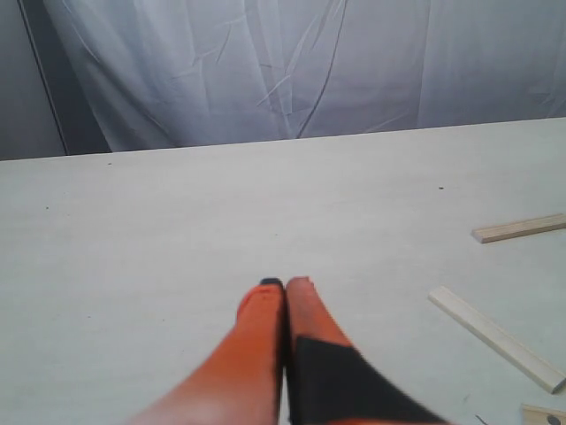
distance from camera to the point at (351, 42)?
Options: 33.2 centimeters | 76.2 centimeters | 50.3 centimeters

76.2 centimeters

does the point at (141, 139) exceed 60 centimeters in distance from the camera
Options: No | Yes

Yes

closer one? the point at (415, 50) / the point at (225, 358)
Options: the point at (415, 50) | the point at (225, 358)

the point at (225, 358)

